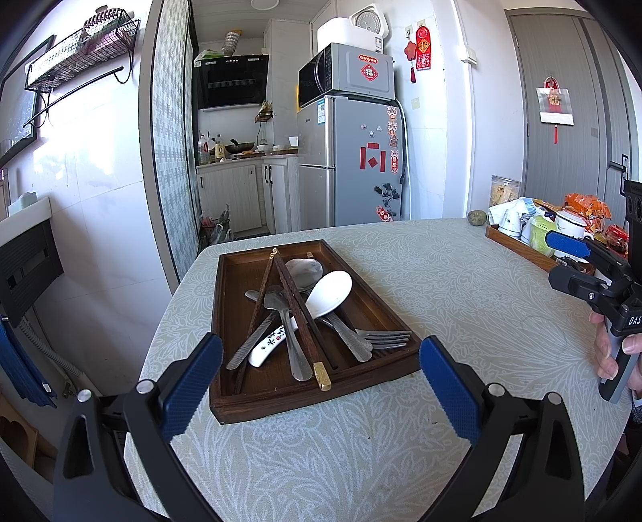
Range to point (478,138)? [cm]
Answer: 85.5 centimetres
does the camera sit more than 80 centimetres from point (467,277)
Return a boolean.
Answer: false
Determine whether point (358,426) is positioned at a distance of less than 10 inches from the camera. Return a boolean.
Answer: true
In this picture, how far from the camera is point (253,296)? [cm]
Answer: 29.1 centimetres
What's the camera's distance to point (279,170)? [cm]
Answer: 144.3 centimetres
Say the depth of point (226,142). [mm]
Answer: 1930 millimetres
